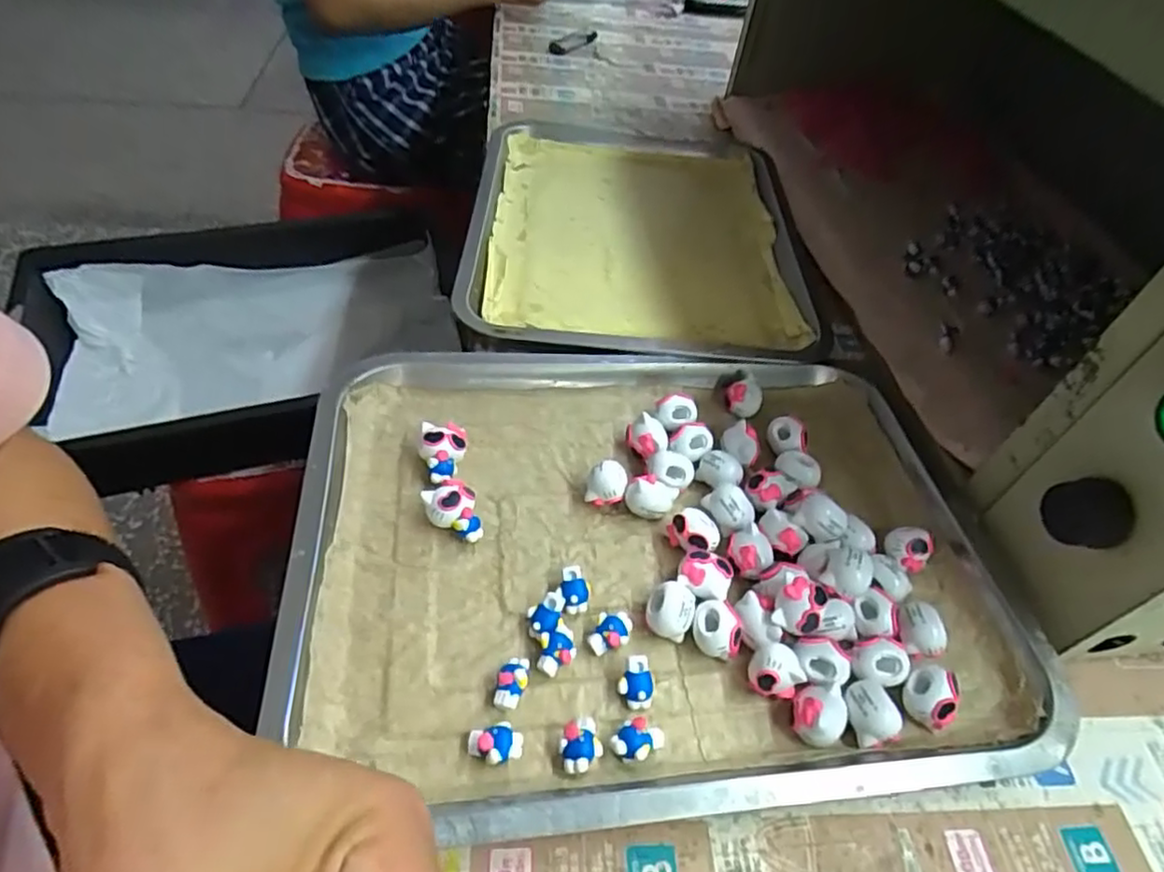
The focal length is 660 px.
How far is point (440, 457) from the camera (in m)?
0.353
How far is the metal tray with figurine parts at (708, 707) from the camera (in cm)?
34.1
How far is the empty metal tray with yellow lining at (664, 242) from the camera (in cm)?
54.9
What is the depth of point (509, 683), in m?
0.282
